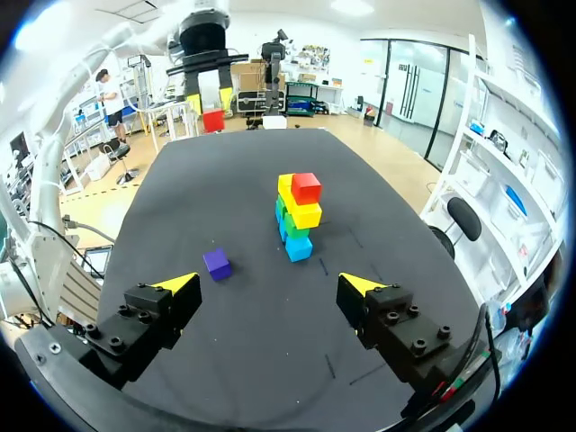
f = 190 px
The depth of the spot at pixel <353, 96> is 404.5 centimetres.
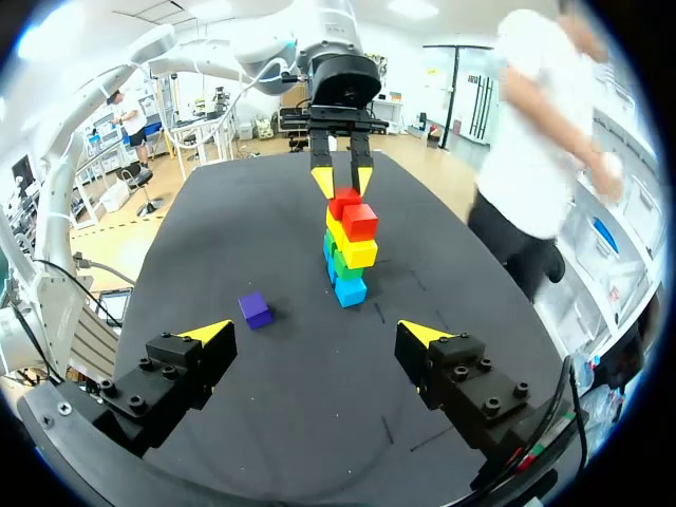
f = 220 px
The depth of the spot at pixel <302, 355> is 23.2 centimetres.
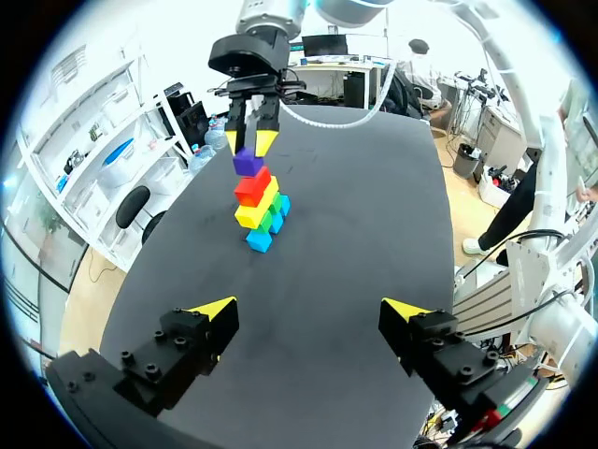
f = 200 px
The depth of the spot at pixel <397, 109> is 100.9 centimetres.
